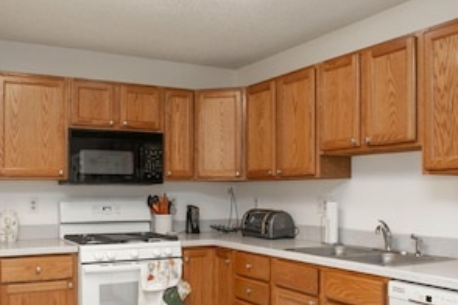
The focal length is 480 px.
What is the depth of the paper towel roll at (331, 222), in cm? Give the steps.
Edge pixels: (331, 200), (331, 244)
Real span ≈ 31.2 cm
Span in the image = 244 - 200 = 44 px
Depth = focal length * real span / span in the image = 480 * 31.2 / 44 = 340.4 cm
